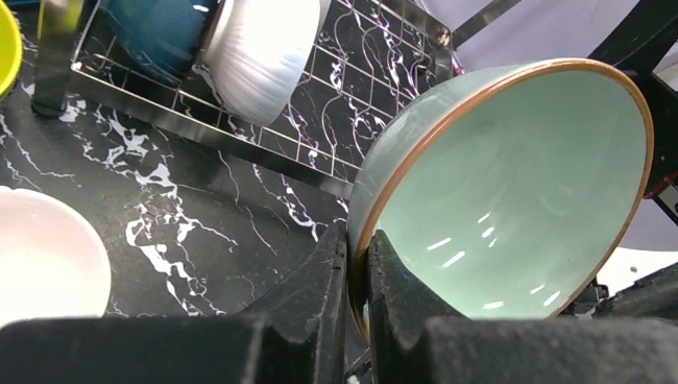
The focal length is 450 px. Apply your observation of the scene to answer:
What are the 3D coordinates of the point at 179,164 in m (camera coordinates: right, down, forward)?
(-0.139, -0.024, 0.403)

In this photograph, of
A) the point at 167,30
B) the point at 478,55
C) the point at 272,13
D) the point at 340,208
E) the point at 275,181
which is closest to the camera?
the point at 167,30

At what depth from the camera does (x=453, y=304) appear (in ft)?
0.579

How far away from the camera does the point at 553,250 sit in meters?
0.183

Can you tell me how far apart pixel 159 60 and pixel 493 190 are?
0.250 metres

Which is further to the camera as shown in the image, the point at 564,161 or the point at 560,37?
the point at 560,37

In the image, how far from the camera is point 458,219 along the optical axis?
17.9 cm

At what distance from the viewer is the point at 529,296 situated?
0.599ft

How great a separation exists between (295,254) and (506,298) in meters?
0.280

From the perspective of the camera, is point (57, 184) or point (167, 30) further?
point (57, 184)

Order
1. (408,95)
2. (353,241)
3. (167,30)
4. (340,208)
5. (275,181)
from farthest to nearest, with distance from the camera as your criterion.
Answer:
(408,95) → (340,208) → (275,181) → (167,30) → (353,241)

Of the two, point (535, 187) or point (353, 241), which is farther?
point (535, 187)

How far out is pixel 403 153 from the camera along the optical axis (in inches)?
4.55

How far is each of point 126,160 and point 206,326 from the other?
38.4 cm

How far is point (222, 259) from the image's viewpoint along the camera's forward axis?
1.305 feet

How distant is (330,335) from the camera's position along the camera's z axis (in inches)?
2.75

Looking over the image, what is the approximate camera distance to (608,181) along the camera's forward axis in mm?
165

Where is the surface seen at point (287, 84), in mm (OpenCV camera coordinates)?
(-38, -81, 338)

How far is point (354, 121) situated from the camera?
0.539m

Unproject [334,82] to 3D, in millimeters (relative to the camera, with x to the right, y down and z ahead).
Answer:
(-5, -131, 541)

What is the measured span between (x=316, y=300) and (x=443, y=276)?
104 mm

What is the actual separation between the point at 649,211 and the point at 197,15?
666 mm

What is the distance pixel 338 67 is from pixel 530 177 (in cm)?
41.5
